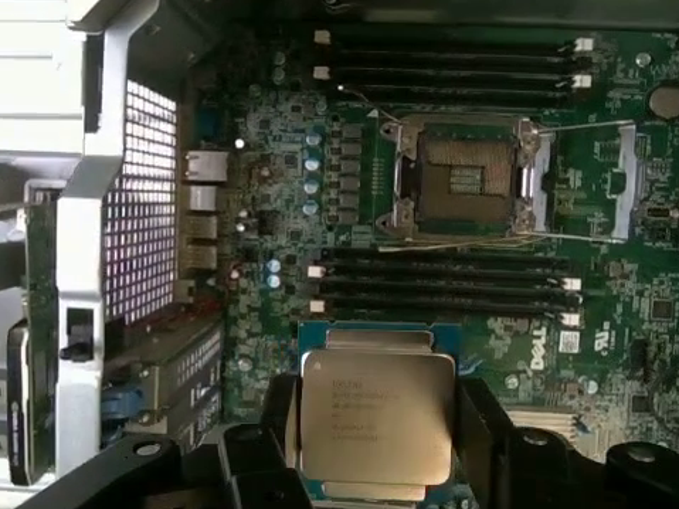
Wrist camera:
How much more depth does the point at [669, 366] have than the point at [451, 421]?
Around 0.200 m, I think.
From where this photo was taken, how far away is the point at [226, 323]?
About 0.353 m from the camera.
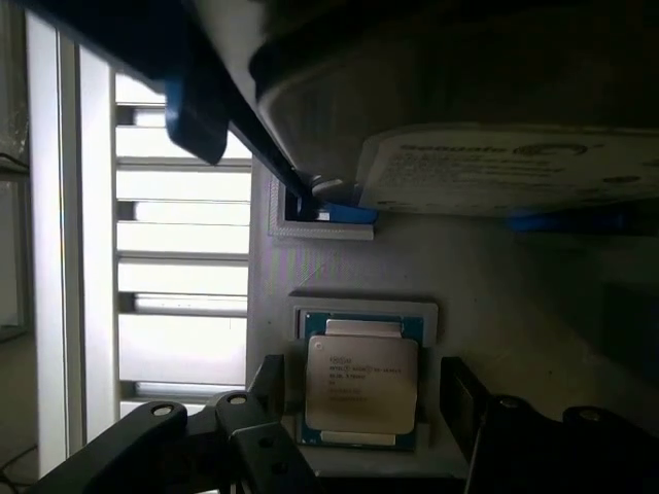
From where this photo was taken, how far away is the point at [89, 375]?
About 0.180 m from the camera.
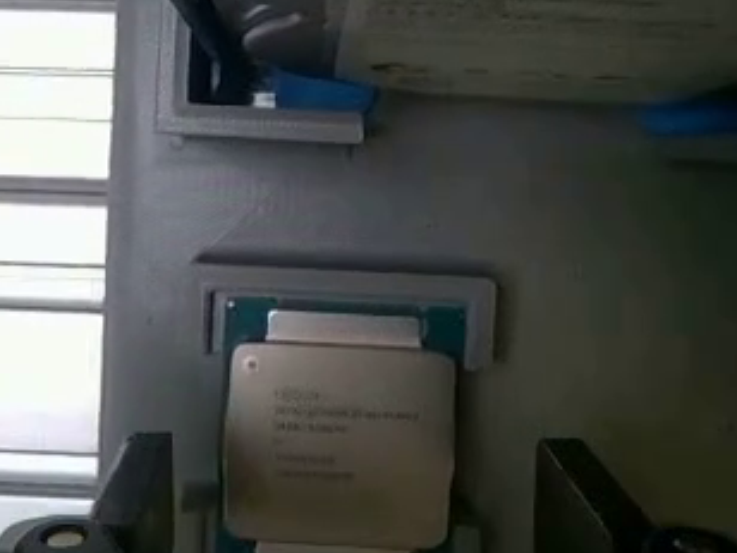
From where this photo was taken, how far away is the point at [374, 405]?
About 0.178 m from the camera.
